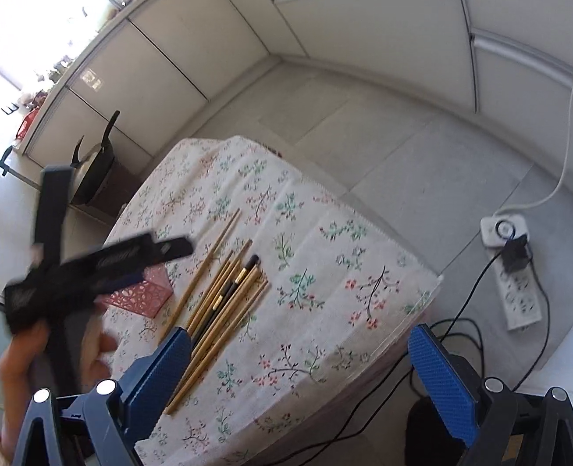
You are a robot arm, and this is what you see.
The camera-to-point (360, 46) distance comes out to 25 inches.
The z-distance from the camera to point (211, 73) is 45 inches.
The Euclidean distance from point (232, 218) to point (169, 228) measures 7 inches.
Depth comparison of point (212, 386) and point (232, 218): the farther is point (232, 218).
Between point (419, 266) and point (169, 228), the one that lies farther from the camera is point (169, 228).
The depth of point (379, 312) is 9 inches.
